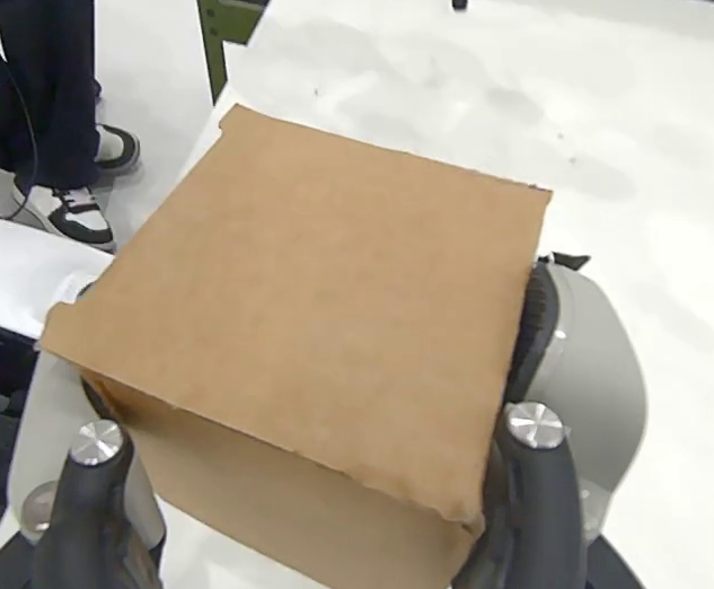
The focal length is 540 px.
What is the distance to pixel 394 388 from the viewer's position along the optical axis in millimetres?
91

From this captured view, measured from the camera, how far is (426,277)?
106 millimetres

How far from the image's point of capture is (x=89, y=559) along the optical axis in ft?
0.22

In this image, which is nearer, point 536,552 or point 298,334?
point 536,552

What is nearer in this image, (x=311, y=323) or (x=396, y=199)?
(x=311, y=323)

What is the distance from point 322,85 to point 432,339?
35.2 centimetres

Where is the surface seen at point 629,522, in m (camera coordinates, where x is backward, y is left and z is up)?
(-0.262, -0.130, -0.110)

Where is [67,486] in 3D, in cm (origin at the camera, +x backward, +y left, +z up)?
(-7.5, 4.3, -2.8)

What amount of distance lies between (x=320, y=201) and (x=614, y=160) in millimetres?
322

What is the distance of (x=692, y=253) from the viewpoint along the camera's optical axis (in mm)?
339

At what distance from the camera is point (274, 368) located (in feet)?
0.30

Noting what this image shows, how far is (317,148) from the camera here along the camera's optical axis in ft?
0.42

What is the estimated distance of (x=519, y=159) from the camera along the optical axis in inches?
14.65

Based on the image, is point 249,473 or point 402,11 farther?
point 402,11

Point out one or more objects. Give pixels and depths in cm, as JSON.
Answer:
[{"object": "carton", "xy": [311, 333], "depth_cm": 9.7}]

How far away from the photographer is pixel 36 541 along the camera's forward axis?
73mm

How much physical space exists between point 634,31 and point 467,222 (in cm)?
43.9

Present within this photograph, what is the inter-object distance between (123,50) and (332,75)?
43.73 inches
